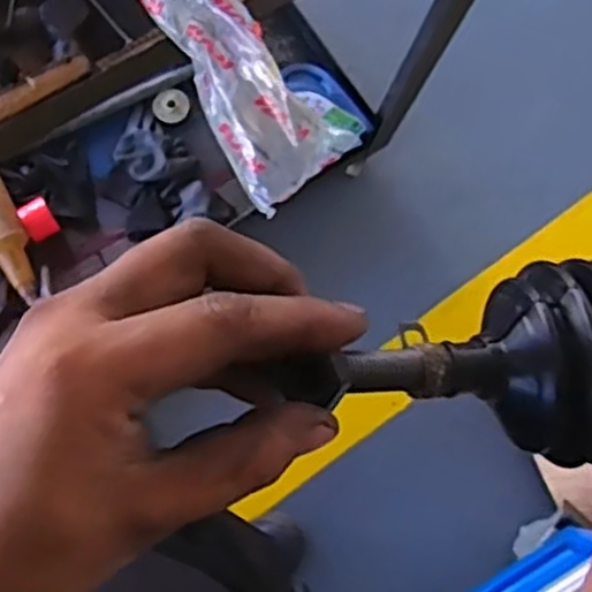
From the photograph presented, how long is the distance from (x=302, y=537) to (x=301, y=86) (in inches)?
28.88

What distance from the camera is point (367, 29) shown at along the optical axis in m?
1.41

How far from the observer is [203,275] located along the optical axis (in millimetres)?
245

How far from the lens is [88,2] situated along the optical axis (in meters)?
0.64

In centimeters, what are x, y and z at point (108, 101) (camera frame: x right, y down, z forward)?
(-31.8, -32.9, 133.4)

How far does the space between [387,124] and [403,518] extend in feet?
2.04

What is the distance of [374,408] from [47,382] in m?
1.22

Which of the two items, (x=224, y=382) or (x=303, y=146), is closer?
(x=224, y=382)

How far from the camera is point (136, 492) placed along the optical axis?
22.3 cm

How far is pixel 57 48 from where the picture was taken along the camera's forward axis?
24.51 inches

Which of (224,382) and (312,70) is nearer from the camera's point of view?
(224,382)

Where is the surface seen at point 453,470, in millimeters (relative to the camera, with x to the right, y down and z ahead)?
(237, 269, 1333)

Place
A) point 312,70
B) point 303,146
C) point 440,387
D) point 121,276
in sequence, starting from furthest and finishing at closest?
1. point 312,70
2. point 303,146
3. point 440,387
4. point 121,276

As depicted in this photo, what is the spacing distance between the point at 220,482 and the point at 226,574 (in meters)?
0.31

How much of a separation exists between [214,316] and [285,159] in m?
0.38

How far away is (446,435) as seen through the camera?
1348 mm

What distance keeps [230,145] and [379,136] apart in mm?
748

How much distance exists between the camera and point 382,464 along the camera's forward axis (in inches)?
54.14

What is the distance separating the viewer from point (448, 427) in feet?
4.42

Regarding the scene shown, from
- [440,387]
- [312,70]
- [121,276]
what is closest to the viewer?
[121,276]

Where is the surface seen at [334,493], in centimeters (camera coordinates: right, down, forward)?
(5.7, 32.3, 138.7)

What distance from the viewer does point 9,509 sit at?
216 mm
